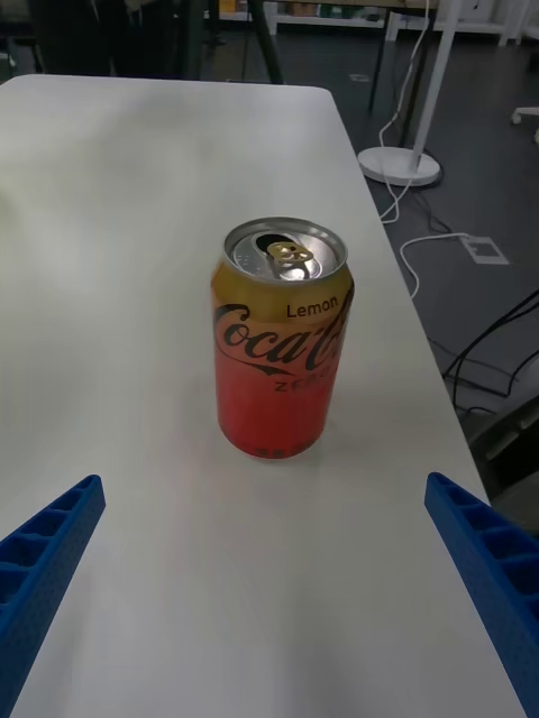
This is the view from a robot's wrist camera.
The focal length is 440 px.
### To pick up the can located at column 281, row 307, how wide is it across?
2.4 inches

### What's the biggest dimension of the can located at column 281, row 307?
5.1 inches

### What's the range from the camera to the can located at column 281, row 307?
7.0 inches

